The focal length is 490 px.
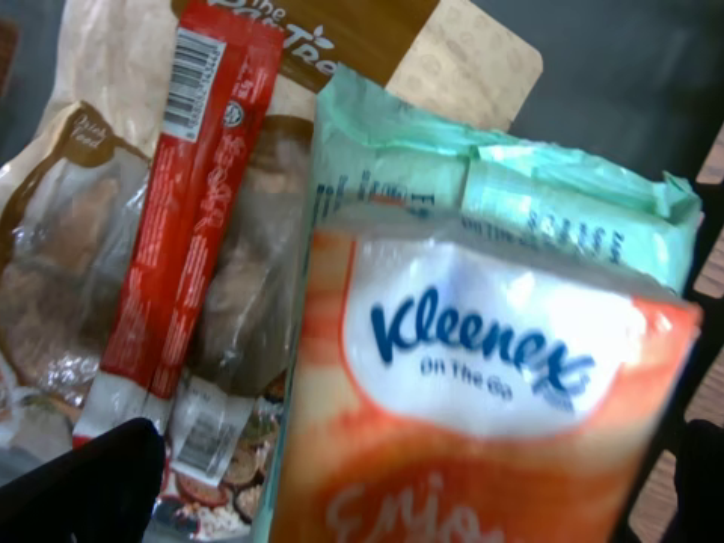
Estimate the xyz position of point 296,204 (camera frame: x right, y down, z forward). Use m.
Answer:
(-0.022, -0.023, 0.170)

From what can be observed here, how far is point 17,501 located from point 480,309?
6.5cm

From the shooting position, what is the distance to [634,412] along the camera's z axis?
0.063 metres

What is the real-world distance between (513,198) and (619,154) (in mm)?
127

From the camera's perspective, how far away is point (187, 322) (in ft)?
0.547

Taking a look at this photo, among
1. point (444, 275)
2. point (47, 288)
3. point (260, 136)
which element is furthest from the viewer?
point (47, 288)

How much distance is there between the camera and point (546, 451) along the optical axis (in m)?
0.063

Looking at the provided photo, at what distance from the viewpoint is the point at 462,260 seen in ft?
0.199

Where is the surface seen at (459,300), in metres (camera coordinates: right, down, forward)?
(0.012, 0.004, 0.062)

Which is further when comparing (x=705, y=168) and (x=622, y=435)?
(x=705, y=168)

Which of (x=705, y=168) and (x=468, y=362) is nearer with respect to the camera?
(x=468, y=362)

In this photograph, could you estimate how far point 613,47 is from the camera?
0.572ft

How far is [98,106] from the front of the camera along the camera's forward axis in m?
0.178

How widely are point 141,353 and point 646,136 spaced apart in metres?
0.199

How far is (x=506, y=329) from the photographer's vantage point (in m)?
0.061

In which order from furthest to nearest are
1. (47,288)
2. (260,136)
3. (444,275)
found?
(47,288)
(260,136)
(444,275)

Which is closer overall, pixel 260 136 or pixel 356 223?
pixel 356 223

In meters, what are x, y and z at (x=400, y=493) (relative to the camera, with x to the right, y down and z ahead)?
(0.006, 0.031, 0.069)

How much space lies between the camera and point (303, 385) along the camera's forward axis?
6.7 centimetres

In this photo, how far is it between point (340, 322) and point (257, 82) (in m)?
0.119

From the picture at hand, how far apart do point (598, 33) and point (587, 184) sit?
125 millimetres

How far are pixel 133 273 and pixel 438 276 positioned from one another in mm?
138

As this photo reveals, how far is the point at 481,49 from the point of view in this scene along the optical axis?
17.1cm
